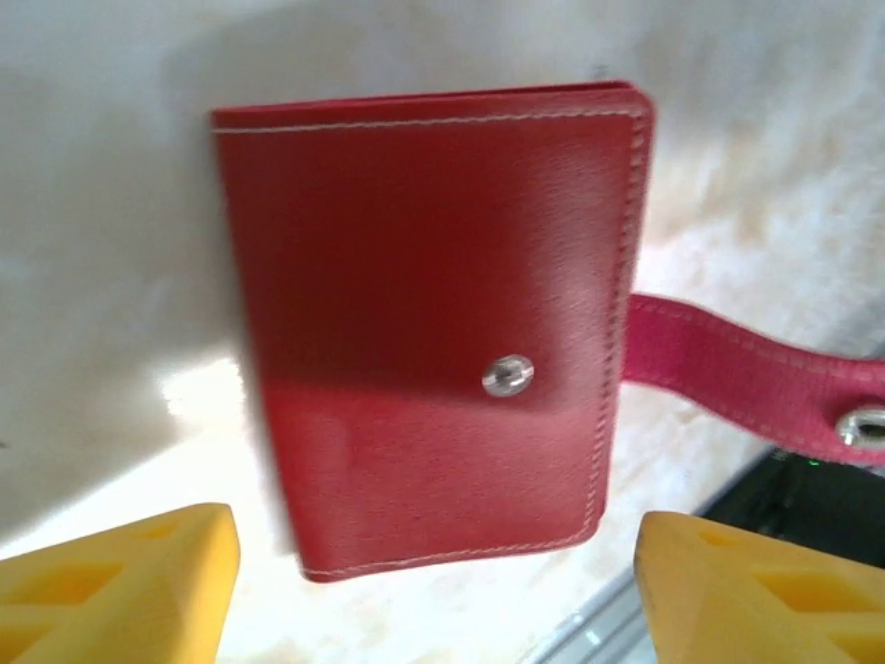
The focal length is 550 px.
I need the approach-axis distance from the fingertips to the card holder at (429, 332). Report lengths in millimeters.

24 mm

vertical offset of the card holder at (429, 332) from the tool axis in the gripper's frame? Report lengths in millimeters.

Up 27 mm

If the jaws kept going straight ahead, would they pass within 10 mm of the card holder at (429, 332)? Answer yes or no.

No

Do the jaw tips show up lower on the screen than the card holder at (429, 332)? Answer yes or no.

Yes

